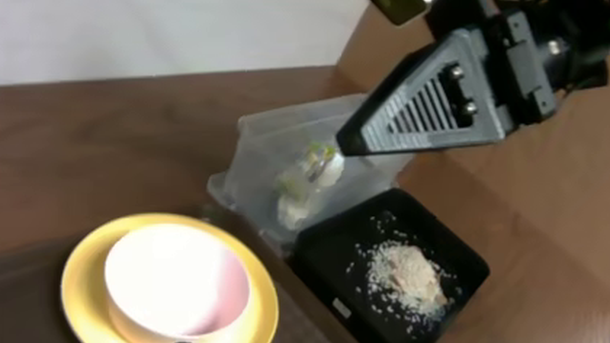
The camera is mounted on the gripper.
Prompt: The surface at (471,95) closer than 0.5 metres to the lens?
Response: Yes

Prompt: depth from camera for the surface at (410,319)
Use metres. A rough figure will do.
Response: Close to 0.55 metres.

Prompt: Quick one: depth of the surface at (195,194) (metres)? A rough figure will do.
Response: It's 0.57 metres away.

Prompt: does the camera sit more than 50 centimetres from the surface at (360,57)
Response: Yes

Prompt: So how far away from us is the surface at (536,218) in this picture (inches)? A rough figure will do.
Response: Maybe 37 inches.

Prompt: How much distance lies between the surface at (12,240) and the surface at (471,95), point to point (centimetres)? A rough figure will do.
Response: That's roughly 39 centimetres.

